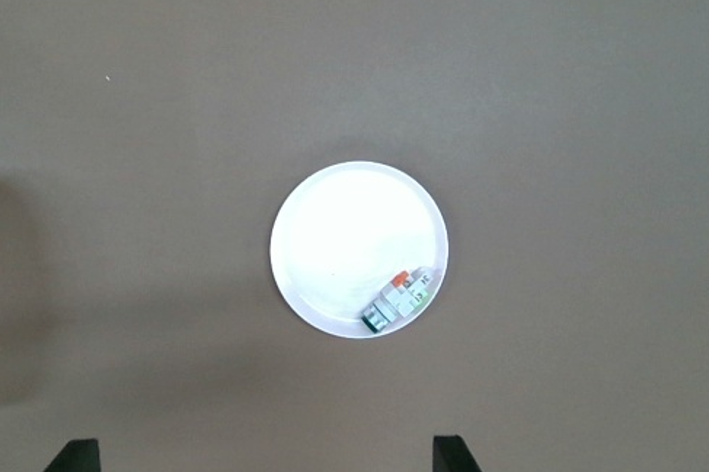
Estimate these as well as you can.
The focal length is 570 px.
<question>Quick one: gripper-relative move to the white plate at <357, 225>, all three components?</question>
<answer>Head 70 millimetres right, 28 millimetres up and 436 millimetres forward.</answer>
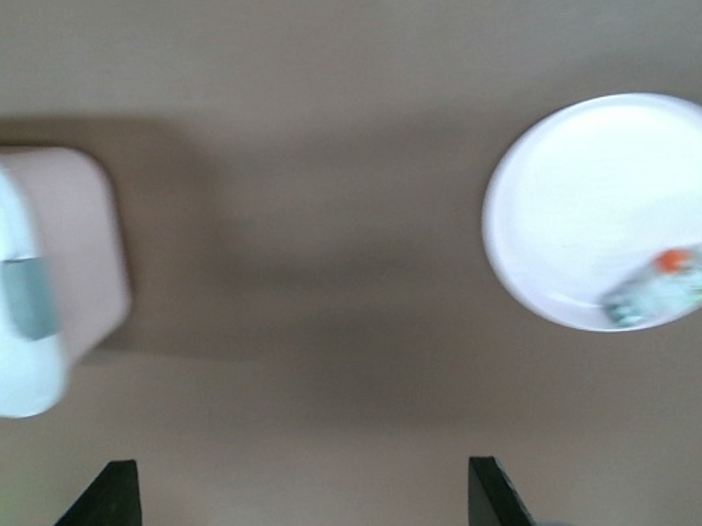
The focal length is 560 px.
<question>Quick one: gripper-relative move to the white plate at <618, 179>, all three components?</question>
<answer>Head 222 millimetres right, 94 millimetres up and 266 millimetres forward.</answer>
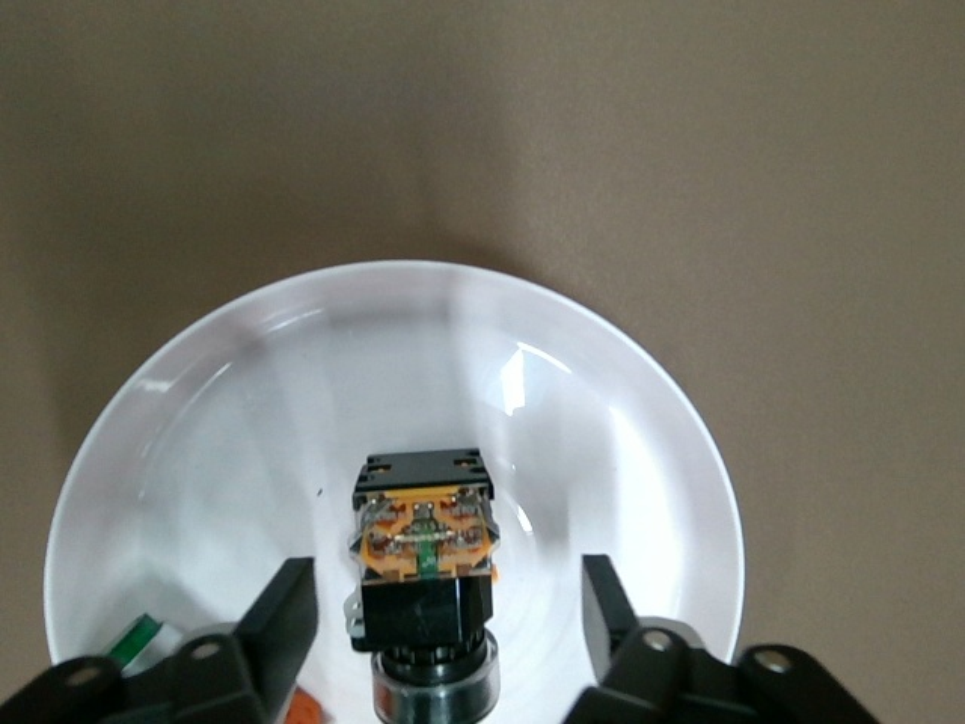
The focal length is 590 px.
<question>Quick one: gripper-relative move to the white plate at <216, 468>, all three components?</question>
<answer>Head 63 millimetres left, 32 millimetres up and 0 millimetres back.</answer>
